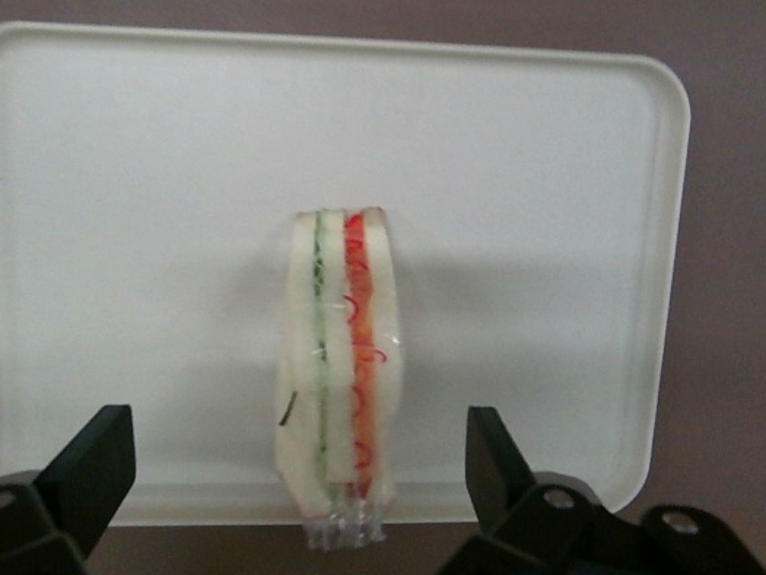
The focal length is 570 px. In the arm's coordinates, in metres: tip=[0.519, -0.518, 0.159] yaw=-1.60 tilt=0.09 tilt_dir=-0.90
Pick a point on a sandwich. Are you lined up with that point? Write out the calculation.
Sandwich: at (340, 374)
Going straight down, the gripper lands at: (304, 326)
Error right in the image ≈ 0.016 m
Error up in the image ≈ -0.019 m
Image right, in the arm's axes = (cos(yaw), sin(yaw)) = (cos(-1.60), sin(-1.60)) = (-0.029, -1.000)
Image up, in the arm's axes = (-sin(yaw), cos(yaw)) = (1.000, -0.029)
Move = error right · image right + error up · image up = 0.016 · (-0.029, -1.000) + (-0.019) · (1.000, -0.029) = (-0.019, -0.015) m
New position = tip + move = (0.519, -0.518) + (-0.019, -0.015) = (0.500, -0.533) m
Length of the move = √((-0.019)² + (-0.015)²) = 0.024 m
Lined up (within 0.02 m)? 0.024 ≥ 0.02, so no
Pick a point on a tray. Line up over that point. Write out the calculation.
Tray: at (95, 242)
Going straight down, the gripper lands at: (304, 326)
Error right in the image ≈ -0.110 m
Error up in the image ≈ 0.034 m
Image right, in the arm's axes = (cos(yaw), sin(yaw)) = (cos(-1.60), sin(-1.60)) = (-0.029, -1.000)
Image up, in the arm's axes = (-sin(yaw), cos(yaw)) = (1.000, -0.029)
Move = error right · image right + error up · image up = -0.110 · (-0.029, -1.000) + 0.034 · (1.000, -0.029) = (0.037, 0.109) m
New position = tip + move = (0.519, -0.518) + (0.037, 0.109) = (0.556, -0.409) m
Length of the move = √(0.037² + 0.109²) = 0.115 m
Already lined up (within 0.02 m)? 0.115 ≥ 0.02, so no
